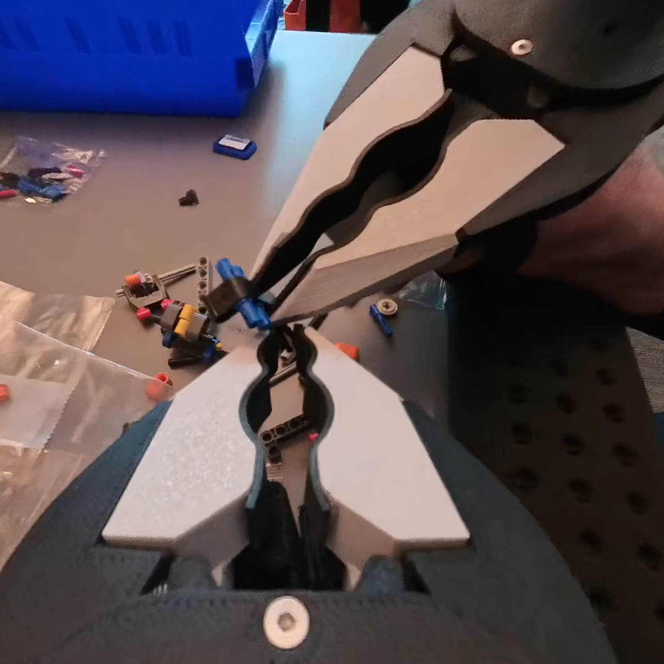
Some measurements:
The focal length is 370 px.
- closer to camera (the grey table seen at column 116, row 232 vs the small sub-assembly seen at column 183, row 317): the small sub-assembly
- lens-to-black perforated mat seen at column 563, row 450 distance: 18.0 centimeters
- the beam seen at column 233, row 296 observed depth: 11.3 centimeters
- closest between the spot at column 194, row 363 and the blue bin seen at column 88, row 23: the spot at column 194, row 363
